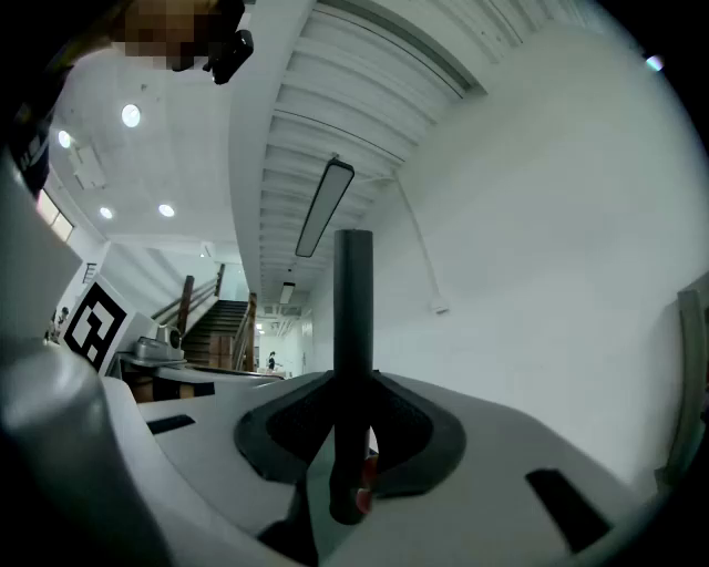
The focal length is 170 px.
**Question:** Who's closer to the camera, the surface at (x=393, y=238) or the surface at (x=290, y=275)?
**Answer:** the surface at (x=393, y=238)

**Question:** Say which is more distant from the camera: the surface at (x=442, y=240) or the surface at (x=217, y=168).
**Answer:** the surface at (x=217, y=168)

**Question:** Can you tell how far the surface at (x=221, y=322) is from the camera, in metres?
**Answer:** 3.20 m

**Question:** Figure out whether the surface at (x=235, y=253) or the surface at (x=363, y=132) is nearer the camera.
**Answer:** the surface at (x=363, y=132)

